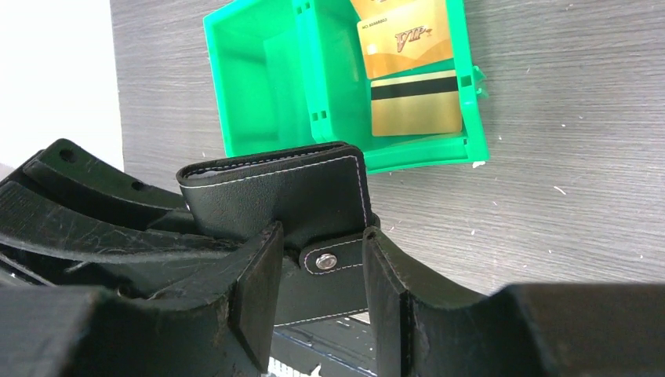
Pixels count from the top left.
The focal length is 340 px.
What distance is the spot at 503,221 from the camera at? No need to be exact. Looks like 29 cm.
From where this photo was taken, how far away is the spot at 420,234? No need to be exact. 33 cm.
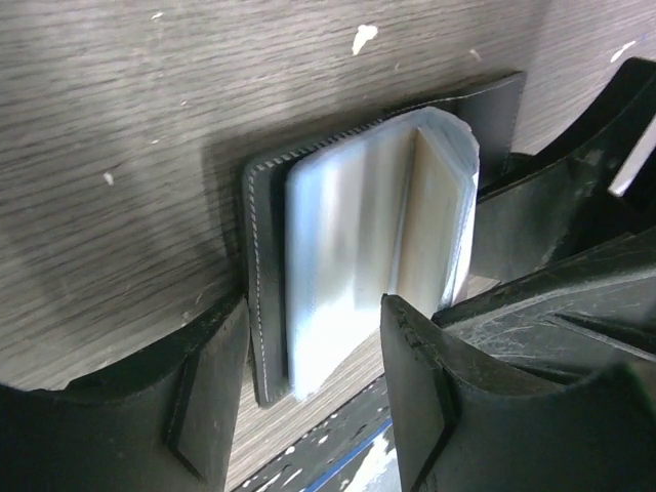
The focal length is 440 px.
What distance is the spot at 611,29 from the camera at? No need to be exact. Looks like 25 cm.
From where this photo was taken, how far away is the spot at 518,146? No need to be exact. 24 cm.
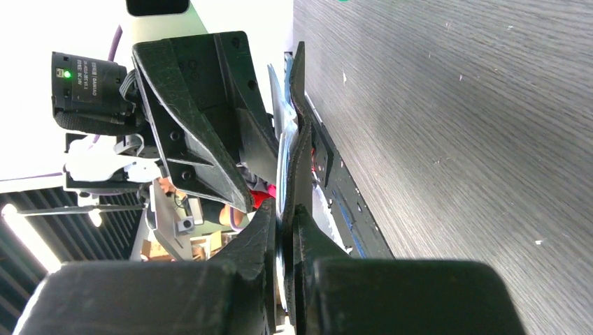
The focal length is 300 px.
What distance is the spot at 14,199 from the camera at? No need to be exact. Looks like 265 cm.
From where this photo was taken, how far away is the spot at 501,118? No need to be exact. 15 cm.
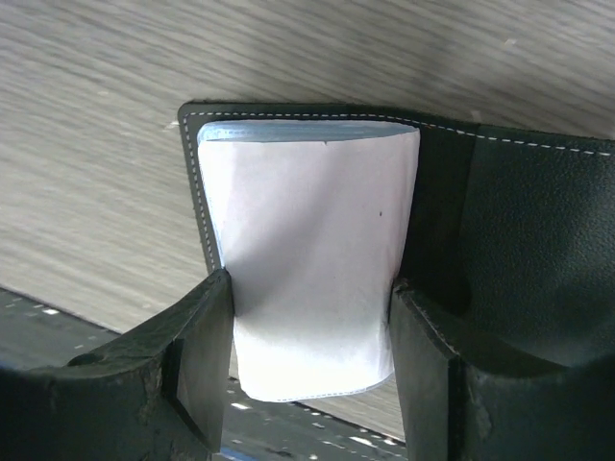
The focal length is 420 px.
What distance is the spot at 50,247 from the camera at? No need to be exact. Looks like 19 cm.
From where this photo was taken, how far away is the spot at 420,223? No need to be exact. 14 cm.
